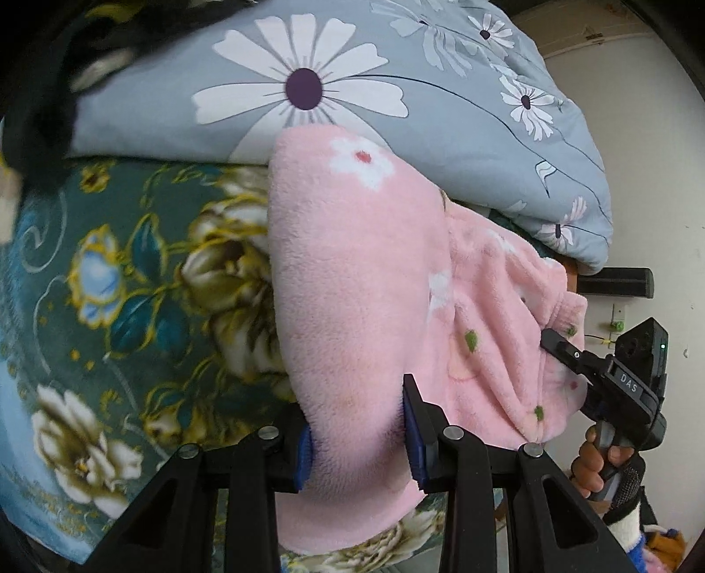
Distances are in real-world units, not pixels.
Could you work out the distance between the spot at (238, 197) and the spot at (144, 226)? No need to be exact.
approximately 85 mm

How far away does the green blanket at pixel (132, 286) sit from the point where this was shot? No need to be exact.
approximately 161 mm

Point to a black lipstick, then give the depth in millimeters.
black lipstick not found

Point to a grey daisy-print quilt.
(397, 87)

